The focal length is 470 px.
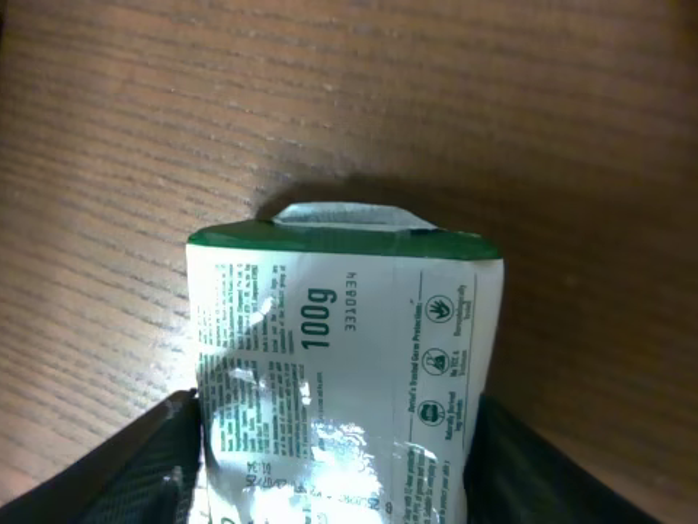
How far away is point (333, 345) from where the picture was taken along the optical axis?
0.08 meters

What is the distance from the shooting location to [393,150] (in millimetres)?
103

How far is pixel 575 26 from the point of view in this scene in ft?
0.30

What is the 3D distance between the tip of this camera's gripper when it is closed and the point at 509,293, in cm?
4.8

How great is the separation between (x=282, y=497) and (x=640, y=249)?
8.5cm

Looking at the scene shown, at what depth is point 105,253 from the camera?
0.393ft

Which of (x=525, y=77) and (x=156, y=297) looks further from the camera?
(x=156, y=297)

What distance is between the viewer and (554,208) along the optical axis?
0.10 meters

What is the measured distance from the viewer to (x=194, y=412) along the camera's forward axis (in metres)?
0.09

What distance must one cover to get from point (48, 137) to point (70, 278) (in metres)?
0.04

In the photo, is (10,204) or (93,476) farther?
(10,204)

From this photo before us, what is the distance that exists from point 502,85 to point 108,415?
129mm

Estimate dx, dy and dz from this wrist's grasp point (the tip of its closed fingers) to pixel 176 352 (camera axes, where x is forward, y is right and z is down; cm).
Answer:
(2.6, -4.1, -1.1)

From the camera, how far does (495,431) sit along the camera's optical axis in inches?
3.19

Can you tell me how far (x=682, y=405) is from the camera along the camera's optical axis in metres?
0.10

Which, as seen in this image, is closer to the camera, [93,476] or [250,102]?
[93,476]

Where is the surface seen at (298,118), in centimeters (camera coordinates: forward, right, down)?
(10.6, -1.1, -3.2)

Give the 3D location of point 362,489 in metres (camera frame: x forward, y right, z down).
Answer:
(0.083, 0.002, 0.040)

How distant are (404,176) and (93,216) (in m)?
0.08

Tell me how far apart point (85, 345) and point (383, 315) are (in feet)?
0.30

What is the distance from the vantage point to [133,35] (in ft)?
0.36

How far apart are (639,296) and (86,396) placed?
0.14 metres

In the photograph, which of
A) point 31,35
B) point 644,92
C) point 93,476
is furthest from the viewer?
point 31,35

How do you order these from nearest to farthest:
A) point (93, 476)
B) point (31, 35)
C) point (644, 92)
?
point (93, 476) < point (644, 92) < point (31, 35)

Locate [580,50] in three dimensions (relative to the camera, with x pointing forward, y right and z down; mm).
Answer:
(93, 45, -41)

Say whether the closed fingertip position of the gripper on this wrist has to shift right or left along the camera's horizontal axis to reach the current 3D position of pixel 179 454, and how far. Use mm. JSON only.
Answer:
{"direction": "left", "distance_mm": 25}

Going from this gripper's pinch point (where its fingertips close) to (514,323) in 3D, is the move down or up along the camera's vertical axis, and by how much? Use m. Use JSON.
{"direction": "up", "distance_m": 0.021}
